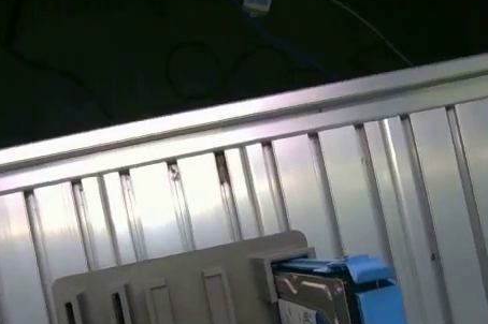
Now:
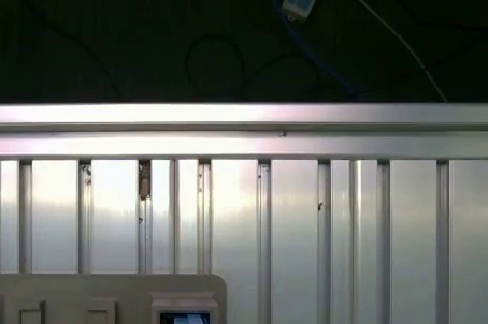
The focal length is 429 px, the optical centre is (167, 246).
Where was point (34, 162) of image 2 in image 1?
[131, 170]
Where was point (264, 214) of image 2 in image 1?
[321, 175]
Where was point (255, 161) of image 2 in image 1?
[306, 135]
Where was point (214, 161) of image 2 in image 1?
[274, 142]
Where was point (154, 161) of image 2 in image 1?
[226, 151]
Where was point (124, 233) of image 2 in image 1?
[214, 213]
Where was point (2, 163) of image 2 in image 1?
[105, 177]
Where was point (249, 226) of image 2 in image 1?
[312, 188]
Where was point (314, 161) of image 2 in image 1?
[351, 126]
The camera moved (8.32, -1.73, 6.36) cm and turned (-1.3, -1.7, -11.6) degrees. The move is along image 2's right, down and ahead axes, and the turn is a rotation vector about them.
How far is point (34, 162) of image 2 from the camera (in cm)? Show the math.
In image 1: (131, 170)
Lens distortion: small
Corrected for the turn = (131, 170) rotated by (1.3, 1.7, 11.6) degrees = (161, 156)
Disparity in x = 161 - 34 = 127 px
Pixels from centre = 161 - 167 = -6 px
Depth = (focal length × move right - pixels from centre × move ahead) / disparity = (429 × 8.32 - (-6) × 6.36) / 127 = (3569.28 - (-38.16)) / 127 = 3607.44 / 127 = 28.4 cm
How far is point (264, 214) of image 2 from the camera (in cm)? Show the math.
In image 1: (321, 175)
Lens distortion: small
Corrected for the turn = (321, 175) rotated by (1.3, 1.7, 11.6) degrees = (348, 198)
Disparity in x = 348 - 264 = 84 px
Pixels from centre = 348 - 167 = 181 px
Depth = (focal length × move right - pixels from centre × move ahead) / disparity = (429 × 8.32 - 181 × 6.36) / 84 = (3569.28 - 1151.16) / 84 = 2418.12 / 84 = 28.8 cm
